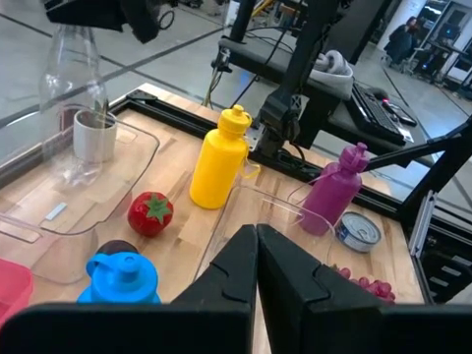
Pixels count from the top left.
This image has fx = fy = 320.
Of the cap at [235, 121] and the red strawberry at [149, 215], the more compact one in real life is the cap.
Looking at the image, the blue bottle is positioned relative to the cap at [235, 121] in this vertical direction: down.
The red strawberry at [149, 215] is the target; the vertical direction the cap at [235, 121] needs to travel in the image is down.
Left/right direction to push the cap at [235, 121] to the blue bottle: left.
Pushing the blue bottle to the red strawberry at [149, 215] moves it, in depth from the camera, farther
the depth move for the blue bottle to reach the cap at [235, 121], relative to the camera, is farther
